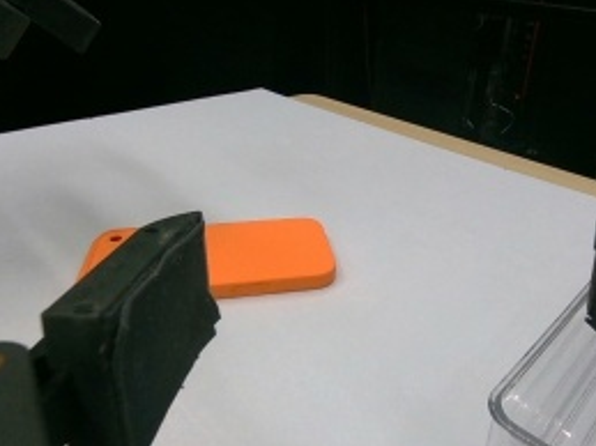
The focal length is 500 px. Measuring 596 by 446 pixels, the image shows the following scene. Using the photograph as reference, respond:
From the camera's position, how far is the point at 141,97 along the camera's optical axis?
120.6cm

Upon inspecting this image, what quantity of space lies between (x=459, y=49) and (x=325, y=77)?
1.437 ft

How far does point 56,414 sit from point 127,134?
0.535 meters

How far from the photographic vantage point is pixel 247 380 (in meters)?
0.250

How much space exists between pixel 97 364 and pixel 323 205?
0.352 m

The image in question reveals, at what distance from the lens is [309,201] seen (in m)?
0.419

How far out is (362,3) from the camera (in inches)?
60.32

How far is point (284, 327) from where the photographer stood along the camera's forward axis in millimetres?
282

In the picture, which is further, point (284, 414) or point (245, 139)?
point (245, 139)

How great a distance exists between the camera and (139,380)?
7.2 cm

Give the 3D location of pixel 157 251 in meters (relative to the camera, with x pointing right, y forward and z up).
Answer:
(-0.021, 0.081, -0.004)

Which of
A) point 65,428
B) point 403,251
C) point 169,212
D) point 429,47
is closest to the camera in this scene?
point 65,428

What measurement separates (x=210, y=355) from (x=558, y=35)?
194.5 cm

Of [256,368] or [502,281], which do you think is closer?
[256,368]

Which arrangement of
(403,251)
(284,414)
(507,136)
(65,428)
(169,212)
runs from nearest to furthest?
(65,428)
(284,414)
(403,251)
(169,212)
(507,136)

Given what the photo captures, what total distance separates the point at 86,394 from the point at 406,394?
196mm

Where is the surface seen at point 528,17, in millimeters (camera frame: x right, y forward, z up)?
(526, 1075, 473)

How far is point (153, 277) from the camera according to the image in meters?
0.075

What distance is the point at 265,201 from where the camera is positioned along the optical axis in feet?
1.377

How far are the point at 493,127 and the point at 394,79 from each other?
579 mm

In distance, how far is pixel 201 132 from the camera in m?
0.571

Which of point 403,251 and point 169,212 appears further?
point 169,212

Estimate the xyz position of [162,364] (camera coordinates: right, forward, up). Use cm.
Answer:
(-2.0, 7.9, -2.1)
